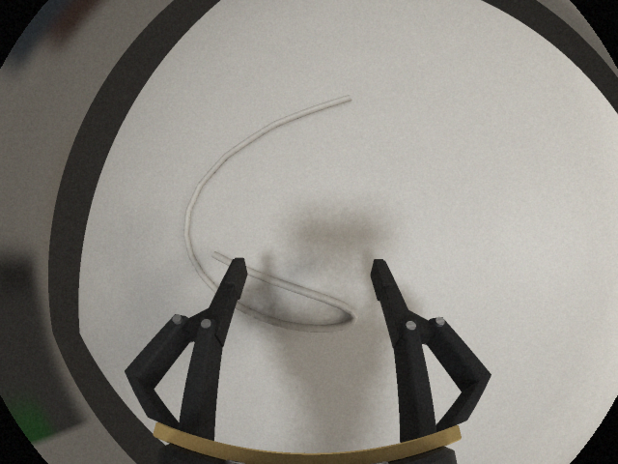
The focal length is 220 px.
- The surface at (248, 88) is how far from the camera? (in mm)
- Approximately 203 mm
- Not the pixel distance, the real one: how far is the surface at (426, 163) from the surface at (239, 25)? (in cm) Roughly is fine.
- Approximately 36 cm
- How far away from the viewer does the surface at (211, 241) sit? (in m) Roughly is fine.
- Approximately 0.19 m
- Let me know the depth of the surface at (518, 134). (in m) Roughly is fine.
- Approximately 0.13 m
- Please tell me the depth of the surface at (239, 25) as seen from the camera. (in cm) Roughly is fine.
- Approximately 23 cm
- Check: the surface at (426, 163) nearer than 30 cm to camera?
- Yes
